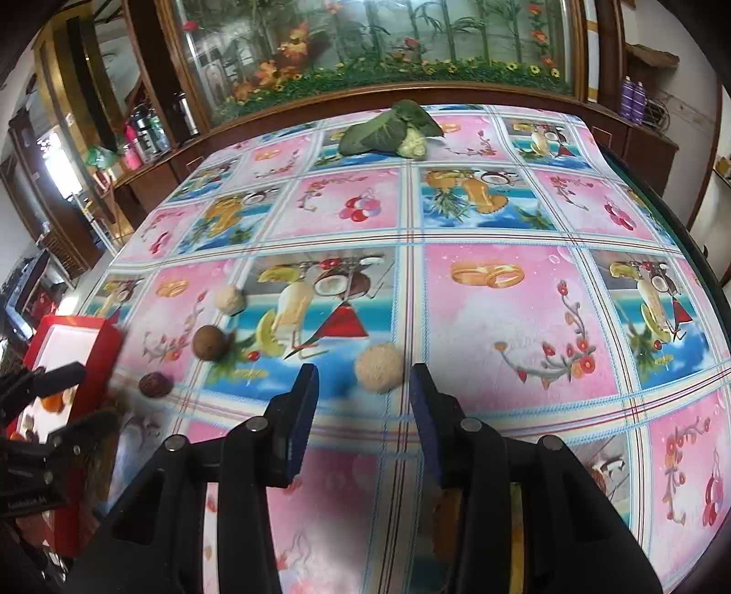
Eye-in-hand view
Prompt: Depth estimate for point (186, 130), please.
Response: Roughly 44.1 inches

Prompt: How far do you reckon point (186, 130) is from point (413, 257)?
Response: Roughly 64.7 inches

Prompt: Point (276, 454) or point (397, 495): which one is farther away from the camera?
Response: Point (397, 495)

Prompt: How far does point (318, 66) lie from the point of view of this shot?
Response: Roughly 35.5 inches

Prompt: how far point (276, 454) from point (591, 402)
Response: Roughly 6.3 inches

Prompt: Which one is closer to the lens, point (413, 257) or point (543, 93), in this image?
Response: Point (413, 257)

